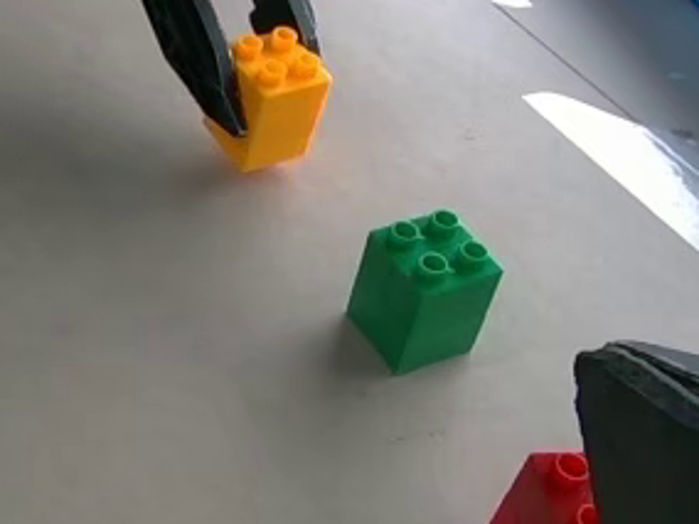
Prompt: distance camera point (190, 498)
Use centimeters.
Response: 26.6 cm

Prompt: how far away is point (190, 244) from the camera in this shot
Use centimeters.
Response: 34.0 cm

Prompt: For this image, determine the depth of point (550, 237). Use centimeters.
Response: 37.8 cm

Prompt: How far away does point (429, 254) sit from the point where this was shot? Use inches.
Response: 11.9 in

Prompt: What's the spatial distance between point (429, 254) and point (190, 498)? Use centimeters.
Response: 10.3 cm

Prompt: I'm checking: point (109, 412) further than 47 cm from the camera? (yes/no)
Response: no

